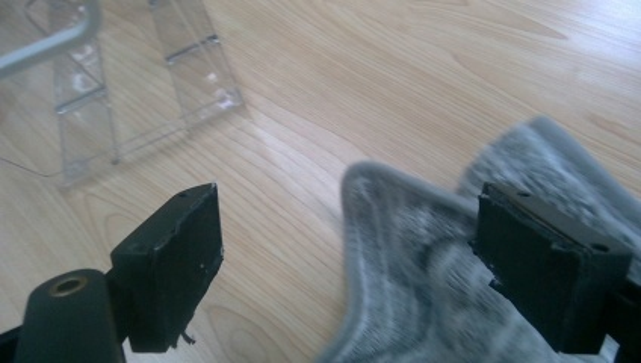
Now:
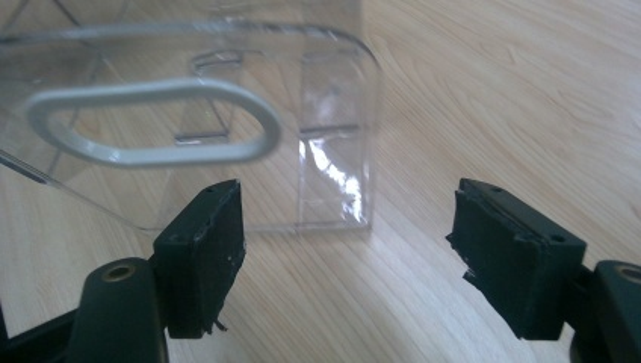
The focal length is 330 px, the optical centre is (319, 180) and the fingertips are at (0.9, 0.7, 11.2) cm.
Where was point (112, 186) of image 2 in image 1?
[21, 148]
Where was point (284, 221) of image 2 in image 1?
[167, 121]
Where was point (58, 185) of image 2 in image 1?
out of view
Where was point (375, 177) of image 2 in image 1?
[239, 75]
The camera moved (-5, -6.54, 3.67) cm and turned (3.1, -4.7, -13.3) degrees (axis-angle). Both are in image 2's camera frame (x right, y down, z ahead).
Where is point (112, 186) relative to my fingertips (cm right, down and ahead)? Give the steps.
In image 1: (21, 148)
Lens distortion: small
Corrected for the turn = (21, 148) rotated by (-3.1, 4.7, 13.3) degrees = (81, 108)
Parallax in y = 108 - 186 = -78 px
Pixels from centre = 108 - 180 = -72 px
Depth = (focal length * move down - pixels from centre * move ahead) / parallax = (330 * (-6.54) - (-72) * 3.67) / (-78) = (-2158.2 - (-264.24)) / (-78) = -1893.96 / (-78) = 24.3 cm
Right of the camera ≈ -15.4 cm
Down from the camera ≈ 0.4 cm
From the fingertips = (right, down, depth) - fingertips = (-15.4, 0.4, 24.3) - (0.9, 0.7, 11.2) = (-16.3, -0.3, 13.1) cm
Would the fingertips close on that exact spot? no
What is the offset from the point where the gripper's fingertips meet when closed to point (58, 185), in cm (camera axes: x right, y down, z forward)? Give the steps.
In image 1: out of view, so can't triangulate
Depth by eye ≈ 24.5 cm
Right of the camera ≈ -19.7 cm
Down from the camera ≈ 0.3 cm
From the fingertips = (right, down, depth) - fingertips = (-19.7, 0.3, 24.5) - (0.9, 0.7, 11.2) = (-20.6, -0.4, 13.3) cm
Would the fingertips close on that exact spot? no
